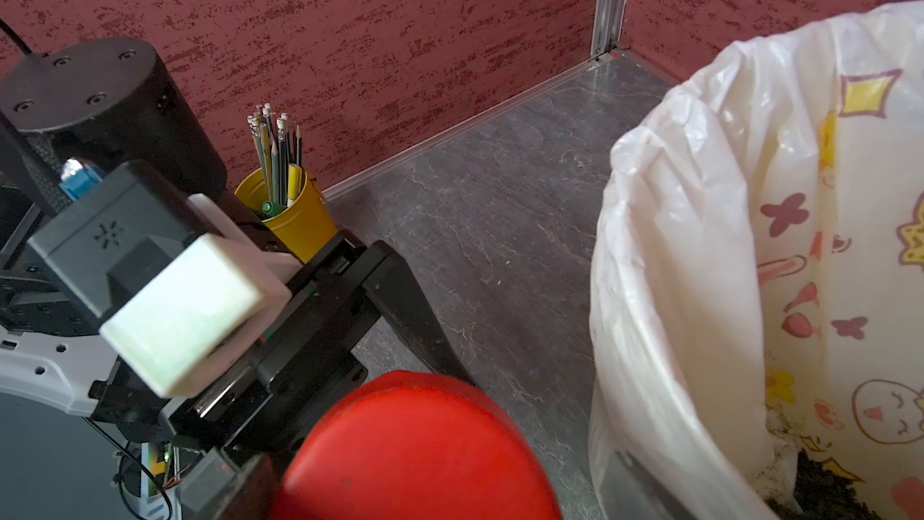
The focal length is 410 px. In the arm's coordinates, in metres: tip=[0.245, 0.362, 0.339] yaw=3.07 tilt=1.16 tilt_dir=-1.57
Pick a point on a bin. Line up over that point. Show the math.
Bin: at (680, 272)
Where the gripper would land: (437, 482)
Error right in the image ≈ 0.099 m
Error up in the image ≈ 0.087 m
Image right, in the arm's axes = (cos(yaw), sin(yaw)) = (cos(3.07), sin(3.07)) = (-0.997, 0.072)
Image up, in the arm's axes = (-sin(yaw), cos(yaw)) = (-0.072, -0.997)
Move = error right × image right + error up × image up = 0.099 × (-0.997, 0.072) + 0.087 × (-0.072, -0.997) = (-0.105, -0.080) m
Goal = tip + move = (0.245, 0.362) + (-0.105, -0.080) = (0.140, 0.282) m
Length of the move = √((-0.105)² + (-0.080)²) = 0.132 m
Lined up before the move (within 0.02 m)? 0.132 ≥ 0.02, so no
